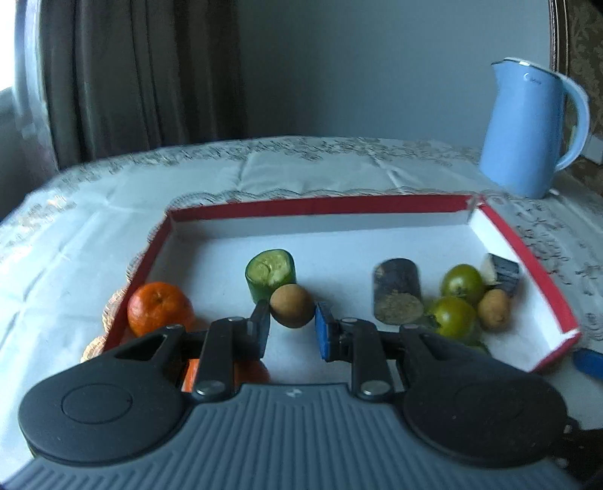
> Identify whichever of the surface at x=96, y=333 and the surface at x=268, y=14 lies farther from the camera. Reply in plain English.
Comparing the surface at x=96, y=333 with the surface at x=268, y=14, the object at greater depth is the surface at x=268, y=14.
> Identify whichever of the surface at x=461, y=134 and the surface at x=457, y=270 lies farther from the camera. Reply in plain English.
Comparing the surface at x=461, y=134 with the surface at x=457, y=270, the object at greater depth is the surface at x=461, y=134.
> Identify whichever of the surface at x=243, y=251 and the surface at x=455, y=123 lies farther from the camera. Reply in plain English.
Comparing the surface at x=243, y=251 with the surface at x=455, y=123, the object at greater depth is the surface at x=455, y=123.
